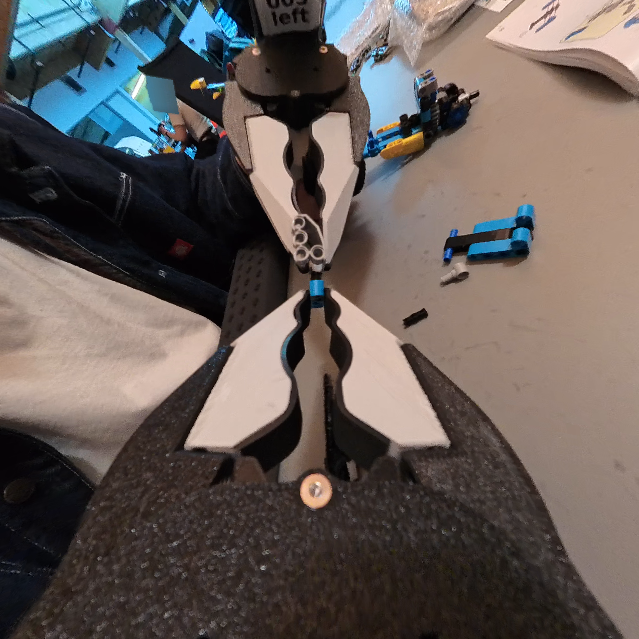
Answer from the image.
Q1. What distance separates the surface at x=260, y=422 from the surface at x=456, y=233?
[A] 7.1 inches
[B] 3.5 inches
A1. A

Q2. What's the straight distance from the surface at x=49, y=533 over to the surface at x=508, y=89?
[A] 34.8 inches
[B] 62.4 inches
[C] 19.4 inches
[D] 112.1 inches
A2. C

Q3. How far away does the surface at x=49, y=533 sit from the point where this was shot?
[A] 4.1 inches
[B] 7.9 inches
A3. B

